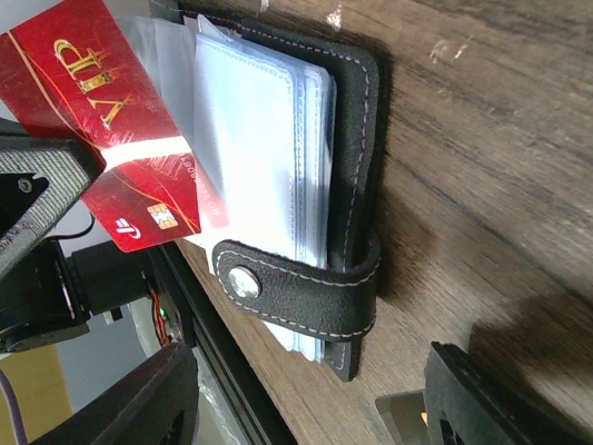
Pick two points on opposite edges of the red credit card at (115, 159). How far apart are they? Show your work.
Actual size ≈ 8.4 cm
Endpoints: (30, 19), (164, 241)
Size in pixels = √((164 - 30)² + (241 - 19)²) = 259 px
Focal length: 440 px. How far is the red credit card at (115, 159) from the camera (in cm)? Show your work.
Depth = focal length · actual size / size in pixels = 440 · 8.4 / 259 = 14.3 cm
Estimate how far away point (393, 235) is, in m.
0.104
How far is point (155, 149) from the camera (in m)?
0.146
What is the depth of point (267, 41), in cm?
11.5
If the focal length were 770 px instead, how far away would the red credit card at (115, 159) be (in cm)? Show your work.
Depth = focal length · actual size / size in pixels = 770 · 8.4 / 259 = 25.0 cm
